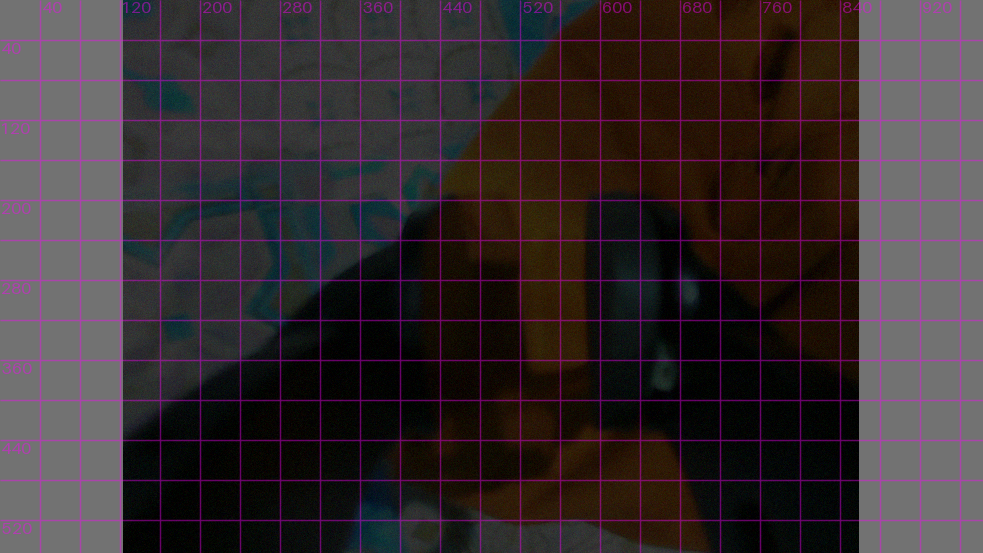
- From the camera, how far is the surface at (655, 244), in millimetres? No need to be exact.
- The range from the camera to the surface at (655, 244) is 86mm.
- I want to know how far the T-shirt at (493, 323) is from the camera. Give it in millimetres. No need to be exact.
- The range from the camera to the T-shirt at (493, 323) is 179mm.
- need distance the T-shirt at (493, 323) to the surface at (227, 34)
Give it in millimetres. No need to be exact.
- As the crow flies, the T-shirt at (493, 323) to the surface at (227, 34) is 129mm.
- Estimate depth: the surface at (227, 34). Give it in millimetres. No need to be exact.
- The distance from the camera to the surface at (227, 34) comes out to 190mm.
